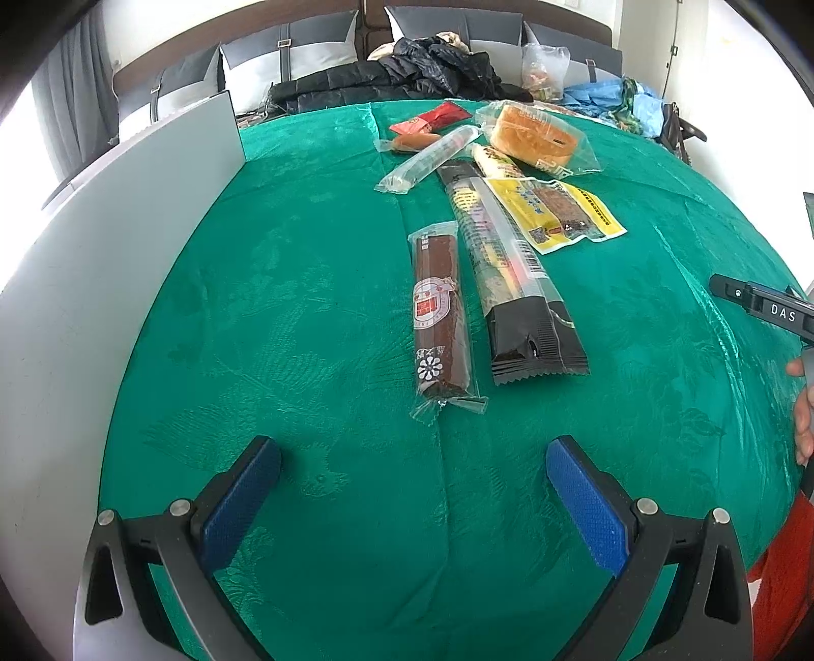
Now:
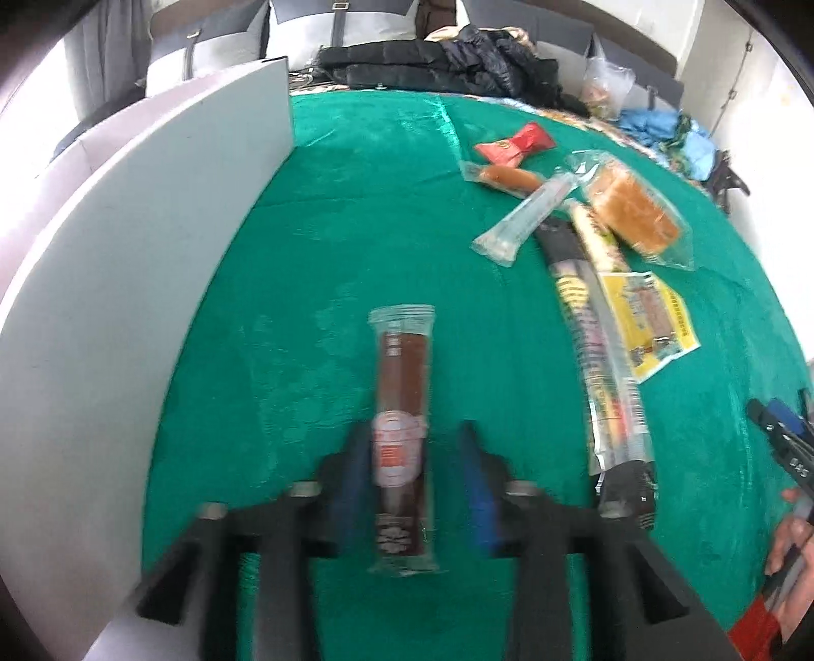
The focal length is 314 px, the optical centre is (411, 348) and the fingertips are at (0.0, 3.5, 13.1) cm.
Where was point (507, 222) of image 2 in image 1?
[404, 165]
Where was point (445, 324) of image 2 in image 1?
[348, 236]
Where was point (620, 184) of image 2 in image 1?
[504, 114]
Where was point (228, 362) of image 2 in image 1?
[187, 293]
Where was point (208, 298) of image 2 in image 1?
[177, 262]
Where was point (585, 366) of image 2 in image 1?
[469, 237]
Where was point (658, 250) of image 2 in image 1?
[562, 162]
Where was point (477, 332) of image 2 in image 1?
[372, 237]
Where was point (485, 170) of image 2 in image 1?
[394, 140]
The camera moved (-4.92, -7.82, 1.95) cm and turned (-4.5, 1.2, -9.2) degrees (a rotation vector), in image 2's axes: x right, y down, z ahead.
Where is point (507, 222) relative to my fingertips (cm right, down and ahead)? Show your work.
In image 1: (404, 165)
Lens distortion: too large to triangulate
Depth ≈ 18.7 cm
Right of the camera ≈ 6.3 cm
Down from the camera ≈ -8.2 cm
From the fingertips = (right, down, depth) - fingertips = (6.3, -8.2, 18.7) - (0.0, 3.5, 13.1) = (6.3, -11.7, 5.6) cm
If I closed now, would that point be between the fingertips? no
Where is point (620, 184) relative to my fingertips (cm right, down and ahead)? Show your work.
In image 1: (504, 114)
Lens distortion: too large to triangulate
Depth ≈ 17.3 cm
Right of the camera ≈ 15.8 cm
Down from the camera ≈ -12.4 cm
From the fingertips = (right, down, depth) - fingertips = (15.8, -12.4, 17.3) - (0.0, 3.5, 13.1) = (15.8, -15.9, 4.2) cm
If I closed now, would that point be between the fingertips? no
